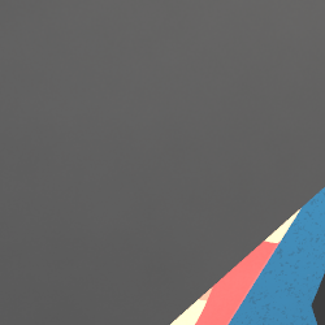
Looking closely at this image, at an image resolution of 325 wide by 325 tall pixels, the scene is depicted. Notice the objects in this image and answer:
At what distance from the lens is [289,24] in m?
0.171

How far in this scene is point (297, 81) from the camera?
0.177 m

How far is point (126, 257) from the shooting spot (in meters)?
0.185

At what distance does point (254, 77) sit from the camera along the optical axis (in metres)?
0.174
